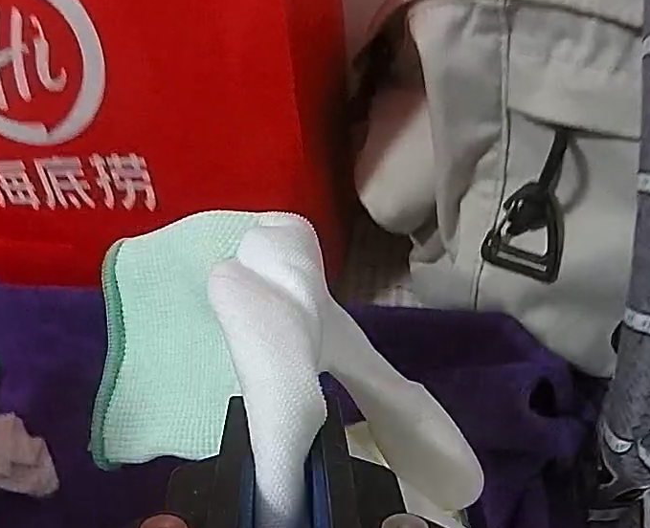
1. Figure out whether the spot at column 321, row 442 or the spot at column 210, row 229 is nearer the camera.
In the comparison between the spot at column 210, row 229 and the spot at column 321, row 442, the closer to the camera is the spot at column 321, row 442.
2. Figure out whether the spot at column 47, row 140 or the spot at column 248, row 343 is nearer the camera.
In the comparison between the spot at column 248, row 343 and the spot at column 47, row 140, the closer to the camera is the spot at column 248, row 343.
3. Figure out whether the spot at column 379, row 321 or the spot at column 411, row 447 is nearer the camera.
In the comparison between the spot at column 411, row 447 and the spot at column 379, row 321, the closer to the camera is the spot at column 411, row 447.
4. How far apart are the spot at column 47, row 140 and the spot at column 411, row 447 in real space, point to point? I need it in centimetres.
The spot at column 411, row 447 lies at a distance from the spot at column 47, row 140 of about 20.1 cm.
